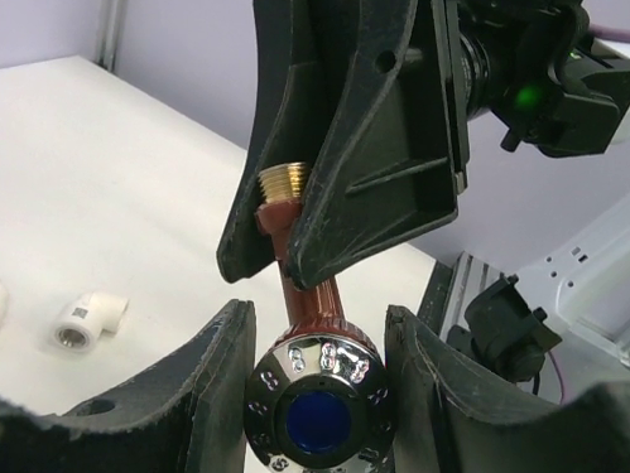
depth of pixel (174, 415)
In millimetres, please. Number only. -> 69
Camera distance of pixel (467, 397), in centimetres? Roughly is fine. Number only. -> 8
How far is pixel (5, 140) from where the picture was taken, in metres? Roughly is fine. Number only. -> 0.62
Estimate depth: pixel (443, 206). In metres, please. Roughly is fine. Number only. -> 0.19
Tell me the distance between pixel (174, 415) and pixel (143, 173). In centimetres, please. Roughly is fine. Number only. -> 64
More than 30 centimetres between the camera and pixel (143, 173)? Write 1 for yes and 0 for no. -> 1
